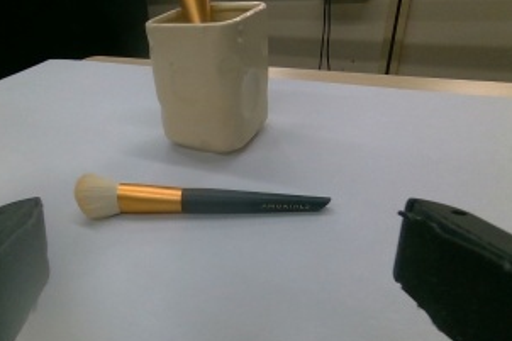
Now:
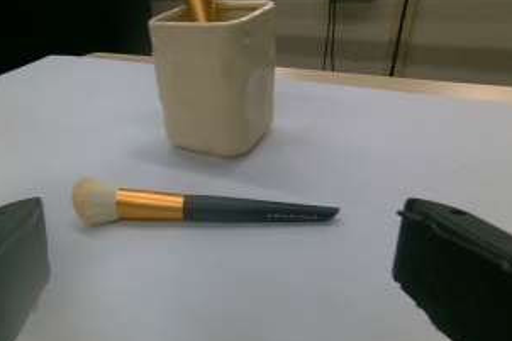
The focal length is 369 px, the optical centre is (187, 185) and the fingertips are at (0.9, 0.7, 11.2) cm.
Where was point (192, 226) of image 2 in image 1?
[190, 218]
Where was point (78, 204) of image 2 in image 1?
[81, 199]
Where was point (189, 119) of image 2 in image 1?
[186, 117]
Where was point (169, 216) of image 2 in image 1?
[168, 209]
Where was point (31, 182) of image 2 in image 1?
[34, 180]
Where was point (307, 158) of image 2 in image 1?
[301, 153]
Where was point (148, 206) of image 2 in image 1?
[148, 199]
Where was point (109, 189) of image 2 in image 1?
[110, 184]
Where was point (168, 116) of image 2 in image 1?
[166, 114]
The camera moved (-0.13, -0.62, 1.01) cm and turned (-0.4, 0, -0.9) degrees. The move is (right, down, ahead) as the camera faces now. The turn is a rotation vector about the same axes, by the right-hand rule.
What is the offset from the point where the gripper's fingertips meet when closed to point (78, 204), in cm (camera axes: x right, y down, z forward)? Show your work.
Match in image 1: (81, 199)
Lens distortion: small
Corrected for the turn = (81, 199) rotated by (0.4, 0, 0.9) degrees = (81, 195)
Disparity in y = 195 − 204 = -9 px, too small to triangulate
Depth ≈ 24.6 cm
Right of the camera = (x − centre x) × depth / focal length = (78 − 187) × 24.6 / 369 = -7.3 cm
Down from the camera = (y − centre y) × depth / focal length = (204 − 185) × 24.6 / 369 = 1.3 cm
From the fingertips = (right, down, depth) − fingertips = (-7.3, 1.3, 24.6) − (0.9, 0.7, 11.2) = (-8.2, 0.6, 13.4) cm
Between the fingers? no
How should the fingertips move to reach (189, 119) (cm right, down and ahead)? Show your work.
Match in image 1: (186, 117)
Lens distortion: small
Corrected for the turn = (186, 117) rotated by (0.4, 0, 0.9) degrees = (187, 114)
Disparity in y = 114 − 119 = -5 px, too small to triangulate
Depth ≈ 30.0 cm
Right of the camera = (x − centre x) × depth / focal length = (189 − 187) × 30.0 / 369 = 0.2 cm
Down from the camera = (y − centre y) × depth / focal length = (119 − 185) × 30.0 / 369 = -5.4 cm
From the fingertips = (right, down, depth) − fingertips = (0.2, -5.4, 30.0) − (0.9, 0.7, 11.2) = (-0.7, -6.1, 18.8) cm
Between the fingers? no
